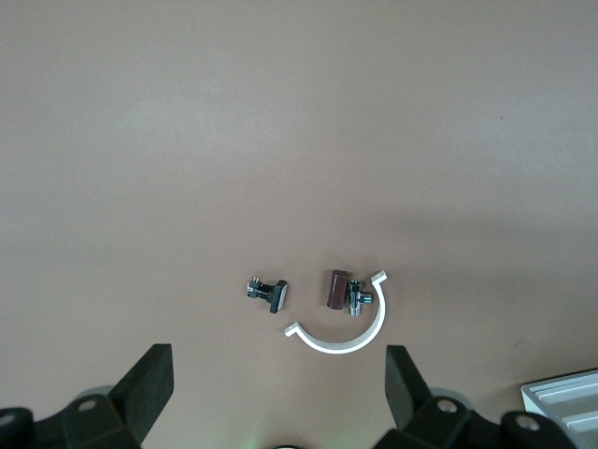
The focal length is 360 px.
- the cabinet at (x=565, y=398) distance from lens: 608 millimetres
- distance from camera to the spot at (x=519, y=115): 561 millimetres
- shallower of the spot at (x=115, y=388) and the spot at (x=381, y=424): the spot at (x=115, y=388)
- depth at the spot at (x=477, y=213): 590 millimetres
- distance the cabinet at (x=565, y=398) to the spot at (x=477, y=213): 349 millimetres
